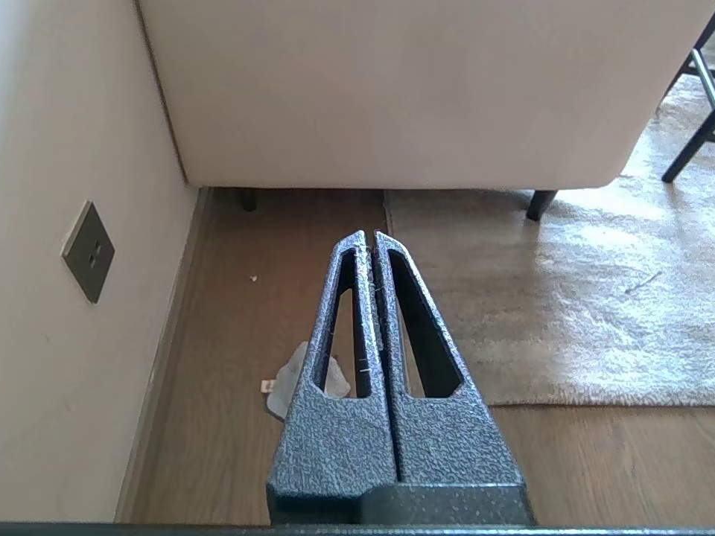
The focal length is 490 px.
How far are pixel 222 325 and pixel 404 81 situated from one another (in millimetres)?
532

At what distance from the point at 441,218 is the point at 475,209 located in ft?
0.297

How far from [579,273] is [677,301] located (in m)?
0.185

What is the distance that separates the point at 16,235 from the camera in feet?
1.299

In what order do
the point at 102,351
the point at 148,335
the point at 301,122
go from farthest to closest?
1. the point at 301,122
2. the point at 148,335
3. the point at 102,351

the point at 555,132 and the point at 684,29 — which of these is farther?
the point at 555,132

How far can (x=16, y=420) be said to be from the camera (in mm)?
397

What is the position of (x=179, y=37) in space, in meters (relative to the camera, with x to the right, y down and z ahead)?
(-0.264, -0.339, 0.703)

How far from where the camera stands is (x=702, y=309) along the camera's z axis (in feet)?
3.233

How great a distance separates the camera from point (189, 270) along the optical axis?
91.6 centimetres

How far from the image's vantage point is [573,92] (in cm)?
82.1

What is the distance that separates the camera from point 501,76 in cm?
78.7

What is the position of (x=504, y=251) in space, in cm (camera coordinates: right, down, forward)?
(30.7, -3.4, 105.1)

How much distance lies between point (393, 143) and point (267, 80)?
0.798ft

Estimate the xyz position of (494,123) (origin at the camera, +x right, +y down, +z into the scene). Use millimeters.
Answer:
(231, -248, 853)

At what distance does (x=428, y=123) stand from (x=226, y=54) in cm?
34.8

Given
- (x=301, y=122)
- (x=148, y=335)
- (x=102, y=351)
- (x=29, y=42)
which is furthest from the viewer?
(x=301, y=122)

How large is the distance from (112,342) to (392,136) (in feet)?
1.831

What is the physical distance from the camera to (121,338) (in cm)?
61.7

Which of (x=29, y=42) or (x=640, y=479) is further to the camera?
(x=640, y=479)

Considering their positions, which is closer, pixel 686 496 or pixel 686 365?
pixel 686 496

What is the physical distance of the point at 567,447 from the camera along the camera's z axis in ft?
2.602

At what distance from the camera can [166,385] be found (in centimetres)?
77.6
